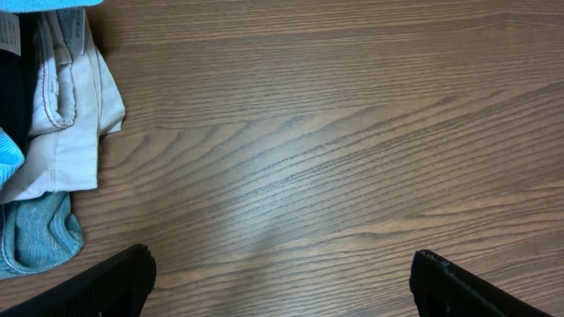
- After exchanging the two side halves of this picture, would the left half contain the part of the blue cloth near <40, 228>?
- No.
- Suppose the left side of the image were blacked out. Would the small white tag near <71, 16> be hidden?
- Yes.
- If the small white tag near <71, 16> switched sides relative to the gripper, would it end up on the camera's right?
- Yes.
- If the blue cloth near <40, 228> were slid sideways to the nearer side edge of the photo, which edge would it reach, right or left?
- Left.
